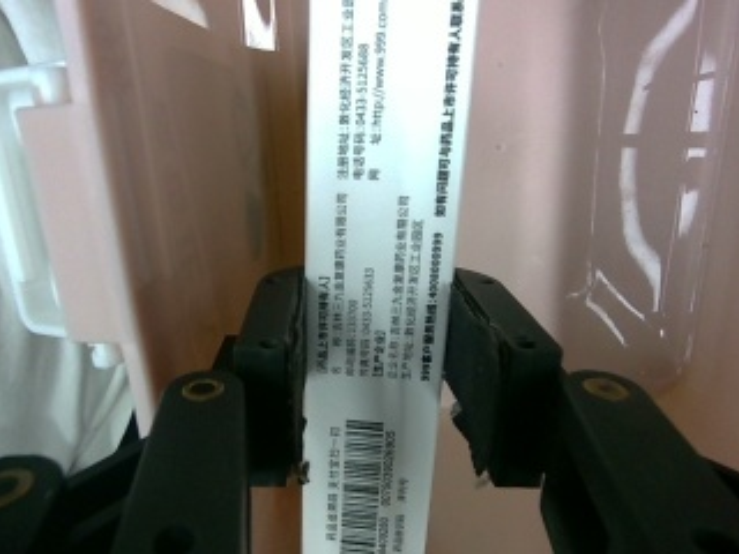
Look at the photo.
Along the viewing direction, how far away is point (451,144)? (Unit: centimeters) From where the picture was taken, point (451,144) is about 8.4 centimeters away.
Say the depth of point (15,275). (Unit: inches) Point (15,275) lies at roughly 3.4 inches from the camera.
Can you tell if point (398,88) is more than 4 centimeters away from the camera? yes
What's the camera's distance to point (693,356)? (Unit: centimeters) The range from the camera to point (693,356) is 19.9 centimeters.
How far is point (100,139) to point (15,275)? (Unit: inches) The actual distance between point (100,139) and point (15,275) is close to 1.8 inches.
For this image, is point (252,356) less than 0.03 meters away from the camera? no
